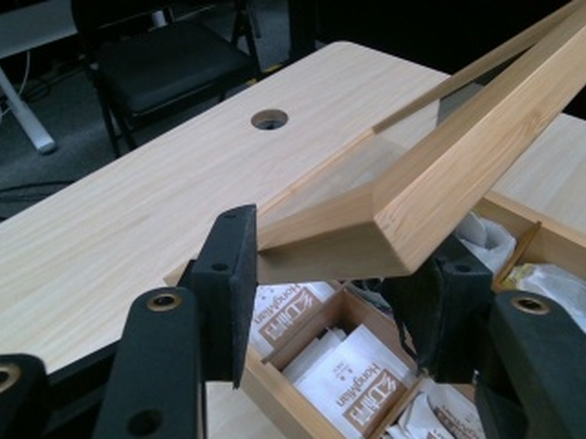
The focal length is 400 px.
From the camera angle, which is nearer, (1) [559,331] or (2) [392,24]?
(1) [559,331]

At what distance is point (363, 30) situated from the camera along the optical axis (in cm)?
135.9

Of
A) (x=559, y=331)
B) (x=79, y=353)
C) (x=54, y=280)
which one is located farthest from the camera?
(x=54, y=280)

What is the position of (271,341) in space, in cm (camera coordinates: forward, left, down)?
(25.4, 1.3, 7.8)

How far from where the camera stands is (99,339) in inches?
12.84

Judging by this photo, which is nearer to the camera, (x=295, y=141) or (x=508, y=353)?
(x=508, y=353)

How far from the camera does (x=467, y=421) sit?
227 millimetres

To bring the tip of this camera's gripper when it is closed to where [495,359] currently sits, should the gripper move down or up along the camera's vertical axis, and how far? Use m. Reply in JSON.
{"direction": "down", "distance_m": 0.017}

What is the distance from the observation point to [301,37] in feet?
5.311

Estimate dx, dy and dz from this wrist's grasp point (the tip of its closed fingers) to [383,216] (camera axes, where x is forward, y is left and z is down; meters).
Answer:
(-0.044, -0.007, -0.008)

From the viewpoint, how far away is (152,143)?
508 mm

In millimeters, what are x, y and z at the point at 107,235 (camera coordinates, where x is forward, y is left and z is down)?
(404, 190, 16)

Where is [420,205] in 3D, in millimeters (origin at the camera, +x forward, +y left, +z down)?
(73, -23, -3)

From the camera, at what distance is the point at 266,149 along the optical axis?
1.593 ft

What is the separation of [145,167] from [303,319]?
12.25 inches

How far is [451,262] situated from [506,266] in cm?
22.5

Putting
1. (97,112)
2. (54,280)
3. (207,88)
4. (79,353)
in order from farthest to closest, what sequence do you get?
(97,112) > (207,88) > (54,280) > (79,353)

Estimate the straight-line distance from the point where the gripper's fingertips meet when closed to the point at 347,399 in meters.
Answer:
0.157

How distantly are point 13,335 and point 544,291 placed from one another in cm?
41.7

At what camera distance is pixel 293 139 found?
19.52 inches

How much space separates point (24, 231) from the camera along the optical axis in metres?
0.415

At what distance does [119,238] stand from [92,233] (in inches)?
1.31

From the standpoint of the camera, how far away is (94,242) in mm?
398

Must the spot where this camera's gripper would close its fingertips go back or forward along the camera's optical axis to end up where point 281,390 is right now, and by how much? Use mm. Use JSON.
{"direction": "forward", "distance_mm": 104}

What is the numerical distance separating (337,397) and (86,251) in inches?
11.38

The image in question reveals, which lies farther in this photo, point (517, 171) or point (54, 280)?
point (517, 171)

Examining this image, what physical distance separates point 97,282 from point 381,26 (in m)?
1.213
